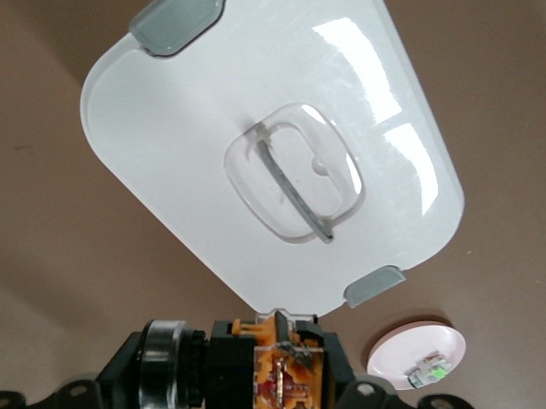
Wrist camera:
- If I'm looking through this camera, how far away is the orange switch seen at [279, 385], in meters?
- Maybe 0.130 m.
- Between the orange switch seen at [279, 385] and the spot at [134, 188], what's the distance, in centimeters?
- 23.1 cm or so.
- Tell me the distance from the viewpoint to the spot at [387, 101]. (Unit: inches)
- The depth is 11.9 in.
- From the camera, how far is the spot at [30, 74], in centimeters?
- It's roughly 39.6 cm from the lens.
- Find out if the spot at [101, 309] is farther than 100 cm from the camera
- No
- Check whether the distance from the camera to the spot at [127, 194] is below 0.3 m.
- No
